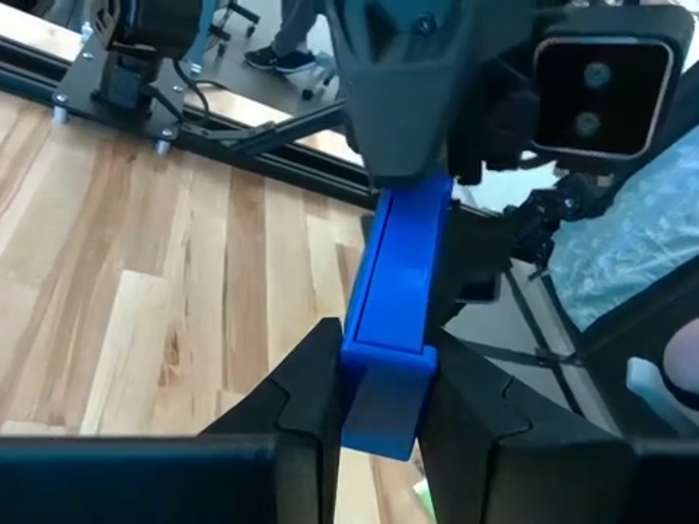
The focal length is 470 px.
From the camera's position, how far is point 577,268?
2.891 meters

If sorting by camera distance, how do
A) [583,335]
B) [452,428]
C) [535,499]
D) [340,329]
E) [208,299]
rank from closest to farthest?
[535,499] → [452,428] → [340,329] → [208,299] → [583,335]

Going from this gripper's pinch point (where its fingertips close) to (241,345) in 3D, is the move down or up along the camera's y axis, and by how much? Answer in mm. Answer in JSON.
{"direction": "down", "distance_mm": 53}

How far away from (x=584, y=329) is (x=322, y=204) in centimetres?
252.5

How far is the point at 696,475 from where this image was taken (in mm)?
36

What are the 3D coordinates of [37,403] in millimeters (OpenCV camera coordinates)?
(-204, 93, 296)

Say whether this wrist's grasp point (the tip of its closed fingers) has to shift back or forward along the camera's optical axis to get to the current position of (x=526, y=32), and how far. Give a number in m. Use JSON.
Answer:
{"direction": "forward", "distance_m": 0.036}

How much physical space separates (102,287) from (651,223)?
8.947ft

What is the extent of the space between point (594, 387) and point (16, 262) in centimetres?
274.7

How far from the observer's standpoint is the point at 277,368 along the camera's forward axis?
0.255ft

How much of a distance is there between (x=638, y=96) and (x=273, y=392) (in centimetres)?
17.2

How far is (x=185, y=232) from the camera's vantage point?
0.469 meters

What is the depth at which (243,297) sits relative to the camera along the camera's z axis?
1.469 ft

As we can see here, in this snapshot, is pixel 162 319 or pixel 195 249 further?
pixel 195 249

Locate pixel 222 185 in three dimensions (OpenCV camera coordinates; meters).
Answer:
(-0.151, -0.090, 0.551)

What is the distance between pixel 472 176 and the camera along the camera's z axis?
0.640 feet

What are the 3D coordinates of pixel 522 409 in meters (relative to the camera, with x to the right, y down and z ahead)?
(0.024, 0.021, 0.066)

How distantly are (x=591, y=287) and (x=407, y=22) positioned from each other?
115.86 inches

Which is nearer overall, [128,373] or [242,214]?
[128,373]

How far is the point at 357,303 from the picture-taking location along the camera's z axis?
9.1 cm

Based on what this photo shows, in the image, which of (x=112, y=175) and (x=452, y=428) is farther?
(x=112, y=175)

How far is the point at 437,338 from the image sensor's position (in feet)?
0.309

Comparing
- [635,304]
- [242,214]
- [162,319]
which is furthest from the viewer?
[635,304]

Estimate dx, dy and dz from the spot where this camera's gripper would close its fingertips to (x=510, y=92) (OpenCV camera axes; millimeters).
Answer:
(54, -82, 66)

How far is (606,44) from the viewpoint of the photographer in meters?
0.165

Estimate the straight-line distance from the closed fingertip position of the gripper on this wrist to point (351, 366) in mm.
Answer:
27

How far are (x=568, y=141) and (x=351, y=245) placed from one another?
413 millimetres
